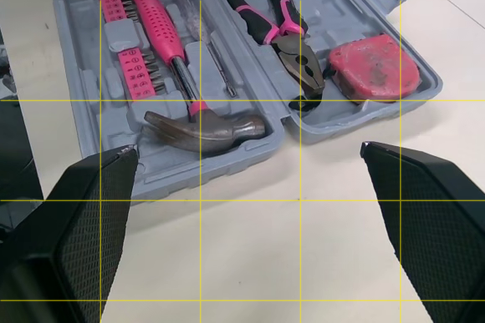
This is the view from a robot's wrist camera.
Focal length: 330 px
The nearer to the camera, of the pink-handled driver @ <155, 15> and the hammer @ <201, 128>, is the hammer.
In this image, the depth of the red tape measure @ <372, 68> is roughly 23.3 centimetres.
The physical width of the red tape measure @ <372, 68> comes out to 6.1 centimetres.
